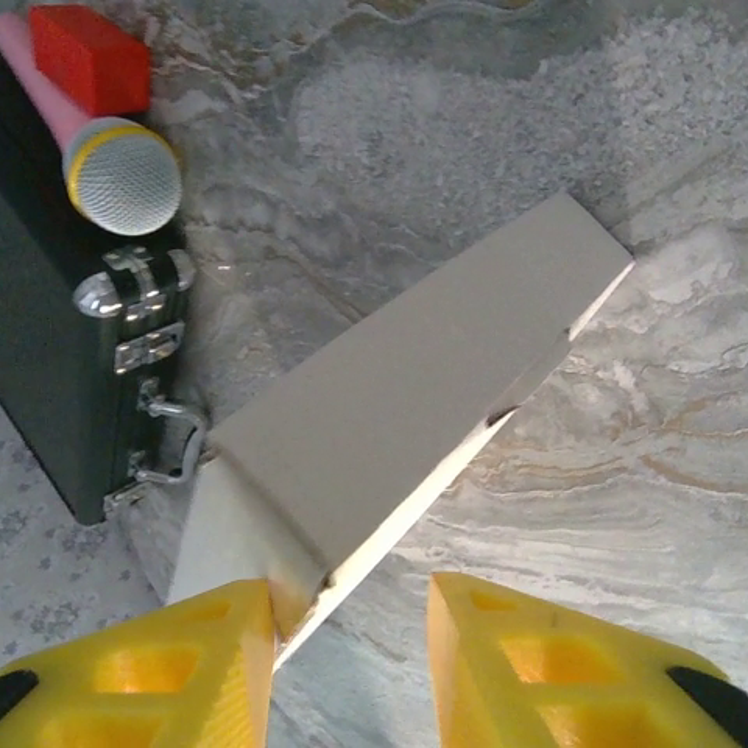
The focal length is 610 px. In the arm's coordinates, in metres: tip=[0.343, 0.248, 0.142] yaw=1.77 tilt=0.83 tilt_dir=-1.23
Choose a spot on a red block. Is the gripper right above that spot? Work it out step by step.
Red block: pixel (98, 63)
Spot straight below the gripper: (681, 340)
Error right in the picture ≈ -0.253 m
Error up in the picture ≈ 0.059 m
Picture right, in the arm's axes = (cos(yaw), sin(yaw)) = (cos(1.77), sin(1.77)) = (-0.198, 0.980)
Picture up, in the arm's axes = (-sin(yaw), cos(yaw)) = (-0.980, -0.198)
Move = error right × picture right + error up × picture up = -0.253 × (-0.198, 0.980) + 0.059 × (-0.980, -0.198) = (-0.008, -0.260) m
Target = tip + move = (0.343, 0.248) + (-0.008, -0.260) = (0.335, -0.012) m
Distance to move = √((-0.008)² + (-0.260)²) = 0.260 m
Lined up (within 0.02 m)? 0.260 ≥ 0.02, so no
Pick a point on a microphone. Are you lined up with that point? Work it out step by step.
Microphone: pixel (119, 167)
Spot straight below the gripper: (681, 340)
Error right in the picture ≈ -0.234 m
Error up in the picture ≈ 0.018 m
Picture right, in the arm's axes = (cos(yaw), sin(yaw)) = (cos(1.77), sin(1.77)) = (-0.198, 0.980)
Picture up, in the arm's axes = (-sin(yaw), cos(yaw)) = (-0.980, -0.198)
Move = error right × picture right + error up × picture up = -0.234 × (-0.198, 0.980) + 0.018 × (-0.980, -0.198) = (0.029, -0.233) m
Target = tip + move = (0.343, 0.248) + (0.029, -0.233) = (0.372, 0.015) m
Distance to move = √(0.029² + (-0.233)²) = 0.235 m
Lined up (within 0.02 m)? 0.235 ≥ 0.02, so no
